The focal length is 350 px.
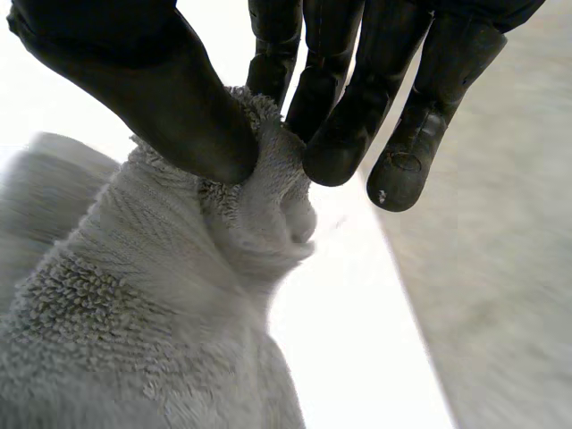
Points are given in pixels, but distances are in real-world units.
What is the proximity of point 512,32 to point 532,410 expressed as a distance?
2.078 feet

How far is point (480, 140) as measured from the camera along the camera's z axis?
2.063ft

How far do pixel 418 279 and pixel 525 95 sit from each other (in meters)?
0.37

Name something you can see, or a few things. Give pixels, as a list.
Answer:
- towel [162, 313]

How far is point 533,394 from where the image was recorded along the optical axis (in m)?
0.48

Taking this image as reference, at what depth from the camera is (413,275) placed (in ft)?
2.09

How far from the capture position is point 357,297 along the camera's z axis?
0.49m

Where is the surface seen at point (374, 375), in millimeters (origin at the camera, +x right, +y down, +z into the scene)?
(111, 199, 425)

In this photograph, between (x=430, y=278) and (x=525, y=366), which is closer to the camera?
(x=525, y=366)

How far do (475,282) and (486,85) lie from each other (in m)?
0.37

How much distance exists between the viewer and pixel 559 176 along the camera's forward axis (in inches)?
21.13

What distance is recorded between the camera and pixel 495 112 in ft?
2.05

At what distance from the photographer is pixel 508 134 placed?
59.9 centimetres

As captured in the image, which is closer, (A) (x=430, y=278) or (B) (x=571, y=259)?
(B) (x=571, y=259)

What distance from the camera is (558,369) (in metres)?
0.48

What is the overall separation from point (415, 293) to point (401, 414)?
239 millimetres

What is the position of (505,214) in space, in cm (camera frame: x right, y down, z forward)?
(36.2, 0.6, 56.9)
